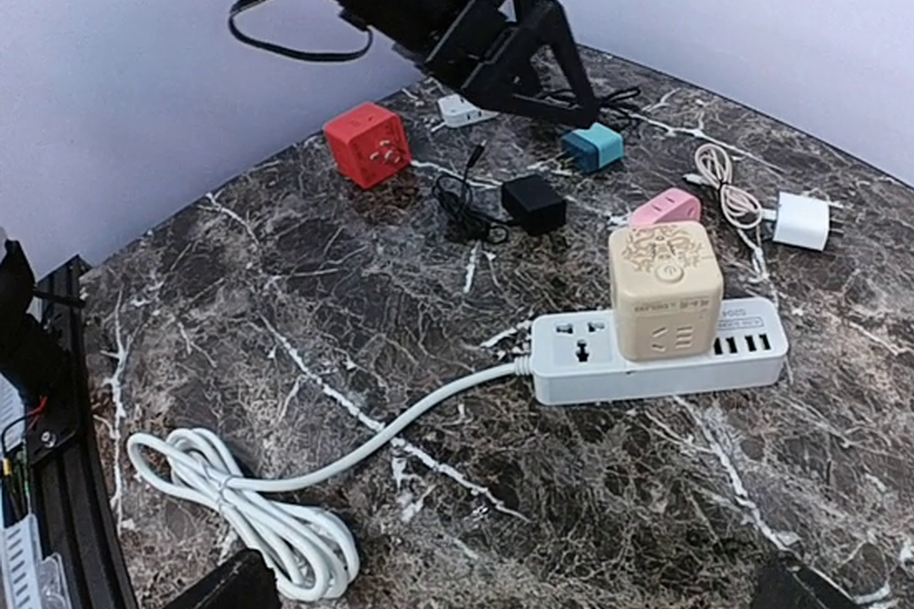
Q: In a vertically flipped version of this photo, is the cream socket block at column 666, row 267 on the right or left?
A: Right
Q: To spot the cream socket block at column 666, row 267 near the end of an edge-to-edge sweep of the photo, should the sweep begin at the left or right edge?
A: Left
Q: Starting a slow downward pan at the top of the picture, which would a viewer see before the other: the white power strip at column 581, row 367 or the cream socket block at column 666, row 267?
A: The cream socket block
